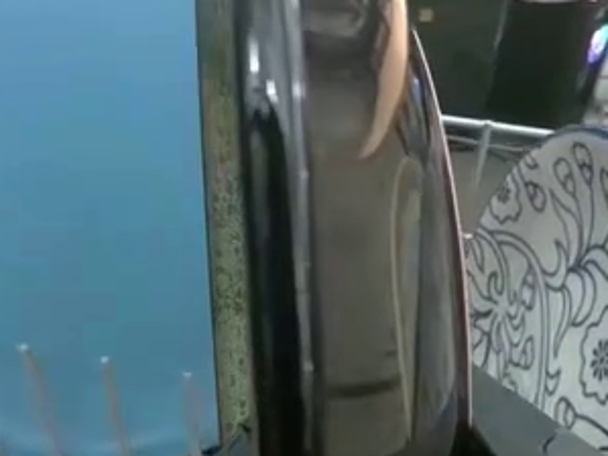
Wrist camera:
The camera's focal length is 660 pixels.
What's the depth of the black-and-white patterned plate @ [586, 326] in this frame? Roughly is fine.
About 18 centimetres.

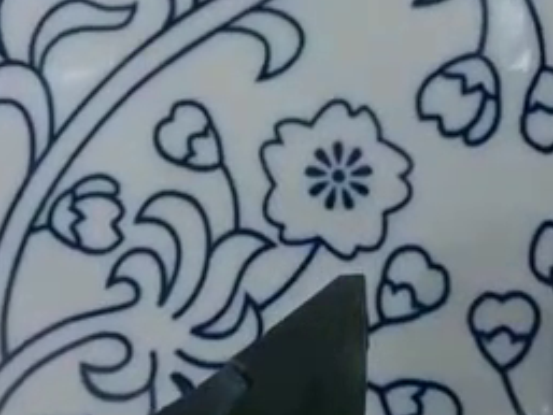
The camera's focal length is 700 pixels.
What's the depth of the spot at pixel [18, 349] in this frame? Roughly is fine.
About 13 centimetres.

